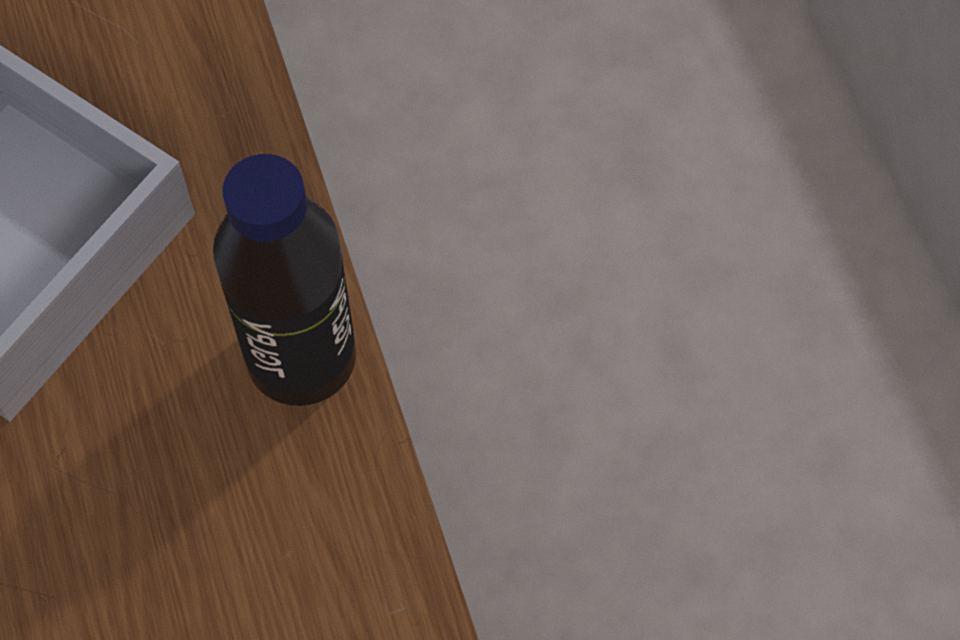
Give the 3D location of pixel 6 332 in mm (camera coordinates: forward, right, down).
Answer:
(705, -199, 5)

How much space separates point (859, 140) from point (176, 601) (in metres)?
1.28

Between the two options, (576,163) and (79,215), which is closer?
(79,215)

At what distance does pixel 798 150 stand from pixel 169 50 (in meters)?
1.11

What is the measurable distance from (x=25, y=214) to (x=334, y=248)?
200mm

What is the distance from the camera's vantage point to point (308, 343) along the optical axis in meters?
0.69

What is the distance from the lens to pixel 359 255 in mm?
1761

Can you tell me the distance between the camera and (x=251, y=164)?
0.62 m

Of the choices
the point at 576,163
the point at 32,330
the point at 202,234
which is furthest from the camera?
the point at 576,163

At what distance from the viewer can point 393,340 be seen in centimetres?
171.9

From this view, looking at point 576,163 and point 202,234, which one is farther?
point 576,163

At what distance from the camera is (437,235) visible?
1771 millimetres

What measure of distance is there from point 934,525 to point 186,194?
107.7 cm

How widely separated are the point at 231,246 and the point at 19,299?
0.555 ft

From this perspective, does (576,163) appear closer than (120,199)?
No

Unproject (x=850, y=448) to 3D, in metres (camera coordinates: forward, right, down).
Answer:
(1.672, 0.368, 0.128)

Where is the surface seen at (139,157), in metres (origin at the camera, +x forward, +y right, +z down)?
(0.748, -0.151, -0.072)

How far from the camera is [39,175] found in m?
0.79

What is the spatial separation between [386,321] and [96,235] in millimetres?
1007

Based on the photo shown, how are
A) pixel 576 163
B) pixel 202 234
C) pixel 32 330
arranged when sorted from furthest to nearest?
pixel 576 163, pixel 202 234, pixel 32 330

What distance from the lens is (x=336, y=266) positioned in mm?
659

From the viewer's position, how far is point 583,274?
175.2cm

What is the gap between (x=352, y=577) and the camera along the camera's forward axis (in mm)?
711
